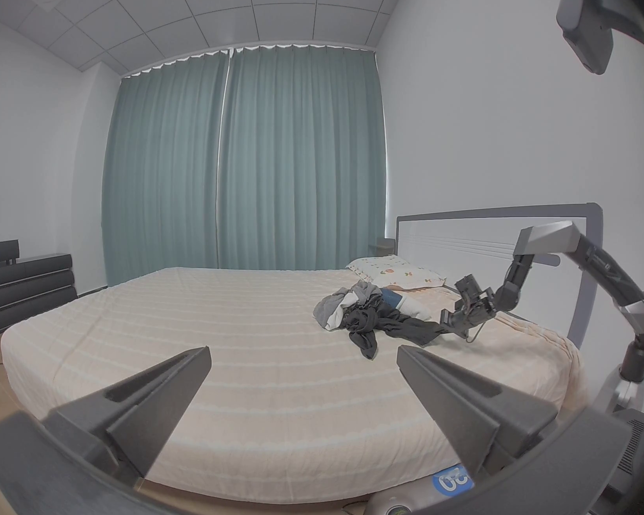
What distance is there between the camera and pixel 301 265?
201.9 cm

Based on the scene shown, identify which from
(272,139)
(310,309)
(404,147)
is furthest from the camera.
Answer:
(272,139)

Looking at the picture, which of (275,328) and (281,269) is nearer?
(275,328)

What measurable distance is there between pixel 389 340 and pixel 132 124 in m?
3.213

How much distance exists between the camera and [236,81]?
1627 mm

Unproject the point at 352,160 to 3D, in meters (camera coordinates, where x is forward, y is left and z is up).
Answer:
(1.925, -0.319, 0.977)

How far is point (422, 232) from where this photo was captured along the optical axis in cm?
135.4

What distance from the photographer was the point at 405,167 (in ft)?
5.151

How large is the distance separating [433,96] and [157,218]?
2.729 meters

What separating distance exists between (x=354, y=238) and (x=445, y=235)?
103.1 centimetres

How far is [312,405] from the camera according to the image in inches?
14.20

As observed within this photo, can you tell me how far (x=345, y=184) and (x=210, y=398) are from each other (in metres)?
1.974

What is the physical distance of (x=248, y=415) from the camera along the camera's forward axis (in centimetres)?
31.3

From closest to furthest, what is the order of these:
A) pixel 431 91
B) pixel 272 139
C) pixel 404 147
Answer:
pixel 431 91
pixel 404 147
pixel 272 139

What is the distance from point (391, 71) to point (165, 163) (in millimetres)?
2533

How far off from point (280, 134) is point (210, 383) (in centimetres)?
208.1

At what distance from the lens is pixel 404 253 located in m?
1.615

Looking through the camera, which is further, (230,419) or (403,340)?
(403,340)

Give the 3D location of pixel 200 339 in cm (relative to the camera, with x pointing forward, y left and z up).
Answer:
(54.5, 37.4, -26.1)

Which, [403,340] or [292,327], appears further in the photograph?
[292,327]

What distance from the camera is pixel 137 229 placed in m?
1.740

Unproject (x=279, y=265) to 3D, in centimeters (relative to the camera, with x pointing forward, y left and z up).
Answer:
(199.3, 41.8, -8.1)

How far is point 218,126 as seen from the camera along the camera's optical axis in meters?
1.692
